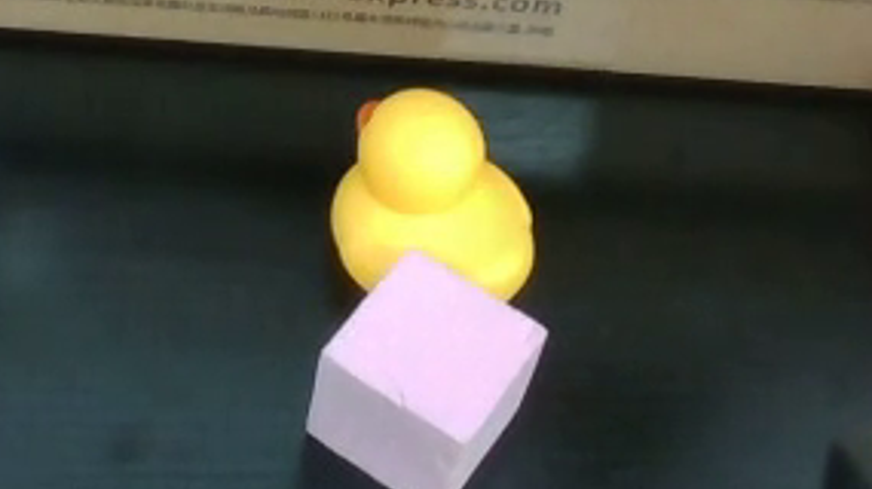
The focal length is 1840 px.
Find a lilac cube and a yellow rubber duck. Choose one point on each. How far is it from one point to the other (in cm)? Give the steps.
Lilac cube: at (423, 374), depth ~ 39.9 cm
Yellow rubber duck: at (423, 191), depth ~ 43.6 cm
Difference in the image plane ~ 3.8 cm
Depth difference = 43.6 - 39.9 = 3.7 cm
Straight-line distance = sqrt(difference in the image plane**2 + depth difference**2) = sqrt(3.8**2 + 3.7**2) = 5.3 cm
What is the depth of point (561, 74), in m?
0.51
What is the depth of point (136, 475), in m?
0.42
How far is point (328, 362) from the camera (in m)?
0.40
